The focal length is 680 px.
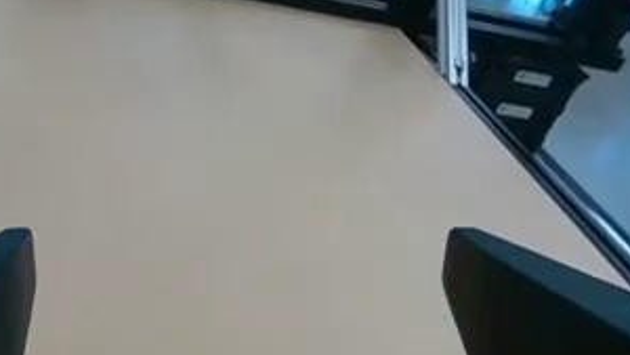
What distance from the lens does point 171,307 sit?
1.042 ft

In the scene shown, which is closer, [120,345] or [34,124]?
[120,345]

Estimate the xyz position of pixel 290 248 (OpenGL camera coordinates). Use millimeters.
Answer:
(-15, -40, -389)

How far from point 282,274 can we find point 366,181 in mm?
135

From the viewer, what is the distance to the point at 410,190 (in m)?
0.494

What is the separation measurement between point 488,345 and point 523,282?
0.013 meters

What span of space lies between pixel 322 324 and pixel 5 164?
0.626ft

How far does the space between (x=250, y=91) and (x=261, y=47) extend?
0.095 metres

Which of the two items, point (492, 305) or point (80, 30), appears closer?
point (492, 305)

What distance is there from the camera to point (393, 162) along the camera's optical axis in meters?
0.520

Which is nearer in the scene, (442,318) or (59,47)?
(442,318)

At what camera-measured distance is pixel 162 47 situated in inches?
21.60

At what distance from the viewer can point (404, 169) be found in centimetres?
51.7

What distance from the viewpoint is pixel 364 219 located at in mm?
442

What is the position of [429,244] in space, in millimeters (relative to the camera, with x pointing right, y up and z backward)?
(68, -41, -445)

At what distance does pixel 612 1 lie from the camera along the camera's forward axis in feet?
2.280

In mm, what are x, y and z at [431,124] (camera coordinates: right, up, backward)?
(94, 45, -601)

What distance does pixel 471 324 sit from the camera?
10.6cm

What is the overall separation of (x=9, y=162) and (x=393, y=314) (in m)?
0.225

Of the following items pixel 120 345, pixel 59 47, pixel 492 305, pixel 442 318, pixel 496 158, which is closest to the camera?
pixel 492 305

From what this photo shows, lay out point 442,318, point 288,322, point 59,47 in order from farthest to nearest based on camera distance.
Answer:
point 59,47
point 442,318
point 288,322

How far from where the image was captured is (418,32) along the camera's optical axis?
0.751m

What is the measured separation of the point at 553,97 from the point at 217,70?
0.359 metres
